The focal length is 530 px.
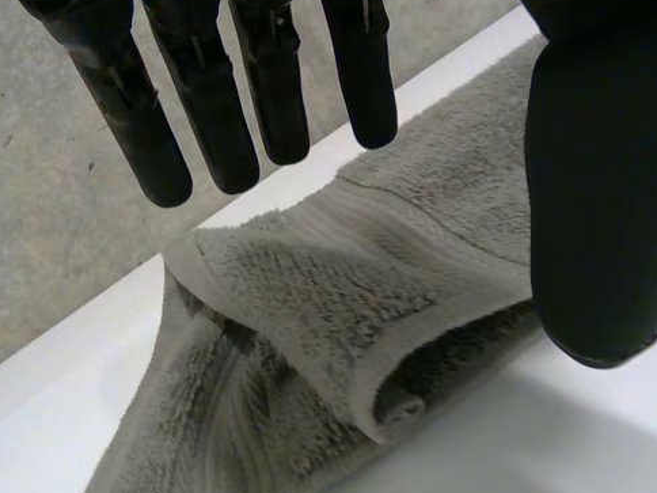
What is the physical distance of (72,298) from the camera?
19.96 inches

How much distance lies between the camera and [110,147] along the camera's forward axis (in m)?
0.504

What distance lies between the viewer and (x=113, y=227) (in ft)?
1.686

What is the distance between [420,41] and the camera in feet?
2.038

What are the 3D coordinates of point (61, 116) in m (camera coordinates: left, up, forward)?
(0.234, 0.114, 0.484)

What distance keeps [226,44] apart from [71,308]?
0.964ft

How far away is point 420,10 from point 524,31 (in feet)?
0.395

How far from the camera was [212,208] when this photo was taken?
1.795 ft

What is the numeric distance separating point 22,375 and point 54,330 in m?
0.064

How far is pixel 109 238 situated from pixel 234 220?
4.84 inches

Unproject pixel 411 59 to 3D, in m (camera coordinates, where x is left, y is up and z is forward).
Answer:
(-0.097, 0.217, 0.620)

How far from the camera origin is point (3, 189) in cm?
47.4

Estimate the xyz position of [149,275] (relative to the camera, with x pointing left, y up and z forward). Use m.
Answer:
(0.160, -0.026, 0.489)

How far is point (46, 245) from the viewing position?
0.493 m

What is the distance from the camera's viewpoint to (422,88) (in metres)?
0.575

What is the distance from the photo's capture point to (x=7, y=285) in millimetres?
485

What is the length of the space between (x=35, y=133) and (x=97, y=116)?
5.2 centimetres

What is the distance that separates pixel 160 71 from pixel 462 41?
13.95 inches
